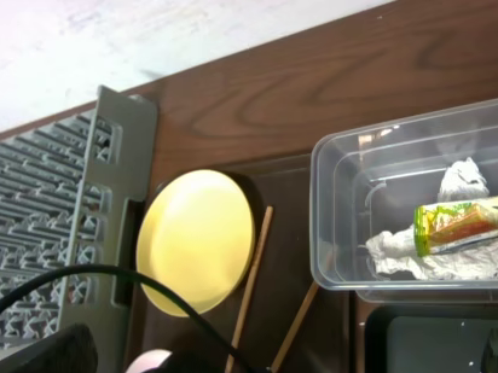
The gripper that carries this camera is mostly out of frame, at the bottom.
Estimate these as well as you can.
(1) Is the closest approach of the TCP's axis to the chopstick @ 270,210 within 49 mm? Answer in JSON.
Solution: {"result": false}
(2) left/right distance from the fingertips to the green-and-yellow wrapper @ 463,222
Use millimetres. Answer in JSON. Use signs: + is right.
Solution: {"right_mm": 151}
(3) Please estimate how far the green-and-yellow wrapper @ 463,222 lies ahead of the gripper tips along its pointing axis. Use millimetres. Answer in JSON.
Solution: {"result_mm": 231}
